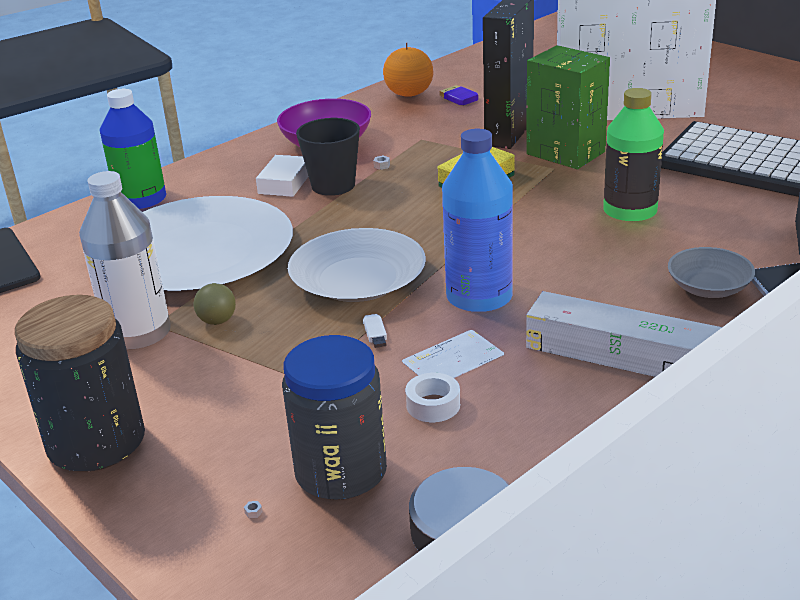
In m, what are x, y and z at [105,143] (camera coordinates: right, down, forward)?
(-0.358, -0.190, 1.321)

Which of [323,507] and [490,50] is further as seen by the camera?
[490,50]

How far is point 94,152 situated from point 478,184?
7.513ft

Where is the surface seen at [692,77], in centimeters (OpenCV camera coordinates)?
(39.5, -30.0, 146.8)

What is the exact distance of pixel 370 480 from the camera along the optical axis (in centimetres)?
89.0

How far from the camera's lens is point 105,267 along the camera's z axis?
104.5 cm

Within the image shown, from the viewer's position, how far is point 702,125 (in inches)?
56.48

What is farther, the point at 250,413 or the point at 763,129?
the point at 763,129

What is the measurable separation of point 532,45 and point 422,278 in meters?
0.443

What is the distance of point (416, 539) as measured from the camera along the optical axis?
32.72 inches

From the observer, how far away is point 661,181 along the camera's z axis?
1.343 m

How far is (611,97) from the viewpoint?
4.880 ft

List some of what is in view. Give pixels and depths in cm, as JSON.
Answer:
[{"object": "plate", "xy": [356, 264], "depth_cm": 120.4}, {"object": "plug", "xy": [375, 330], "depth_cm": 108.7}]

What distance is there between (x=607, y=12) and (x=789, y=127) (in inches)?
11.43

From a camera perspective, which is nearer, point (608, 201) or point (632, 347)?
point (632, 347)

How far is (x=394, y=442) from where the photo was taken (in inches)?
37.49

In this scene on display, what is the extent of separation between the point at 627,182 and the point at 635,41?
0.299 metres

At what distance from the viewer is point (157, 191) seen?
136.2cm
